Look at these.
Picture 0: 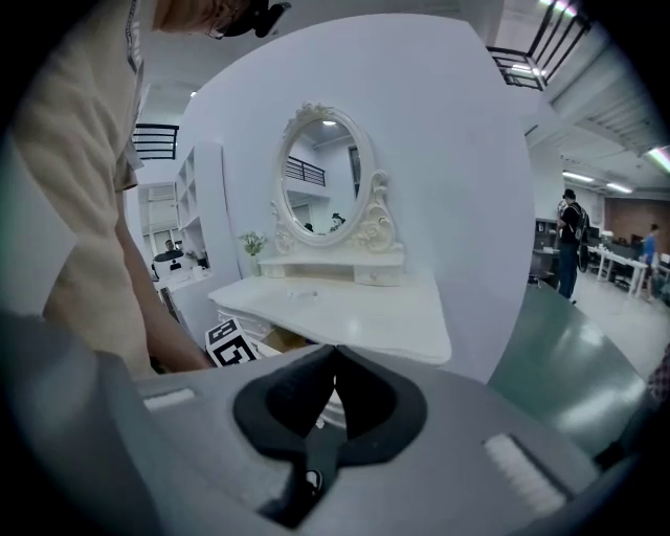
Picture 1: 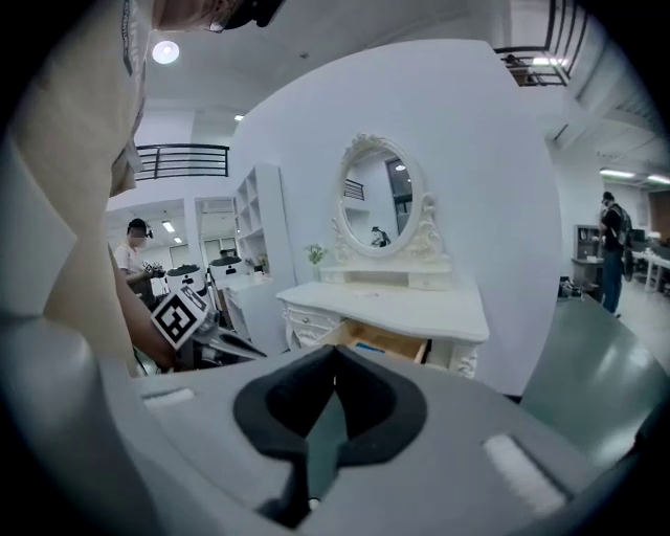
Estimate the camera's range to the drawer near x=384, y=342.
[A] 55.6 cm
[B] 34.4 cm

[A]

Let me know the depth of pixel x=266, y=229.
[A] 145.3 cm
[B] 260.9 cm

[A]

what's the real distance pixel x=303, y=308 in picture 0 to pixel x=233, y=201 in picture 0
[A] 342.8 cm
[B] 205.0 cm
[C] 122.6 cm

[C]

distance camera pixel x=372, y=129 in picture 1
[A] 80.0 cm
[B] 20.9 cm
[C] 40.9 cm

[A]

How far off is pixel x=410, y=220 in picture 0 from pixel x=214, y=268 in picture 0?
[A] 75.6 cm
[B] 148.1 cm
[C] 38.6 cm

[B]

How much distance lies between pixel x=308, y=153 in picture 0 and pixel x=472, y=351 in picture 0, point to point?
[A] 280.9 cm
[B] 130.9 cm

[B]

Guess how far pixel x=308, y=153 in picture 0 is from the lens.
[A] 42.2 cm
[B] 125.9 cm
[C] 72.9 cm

[C]

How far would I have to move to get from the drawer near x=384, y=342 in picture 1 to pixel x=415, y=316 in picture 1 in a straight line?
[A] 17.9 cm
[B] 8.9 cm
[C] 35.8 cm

[A]

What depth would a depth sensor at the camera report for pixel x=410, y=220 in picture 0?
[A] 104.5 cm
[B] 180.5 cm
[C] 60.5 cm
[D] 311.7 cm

[C]

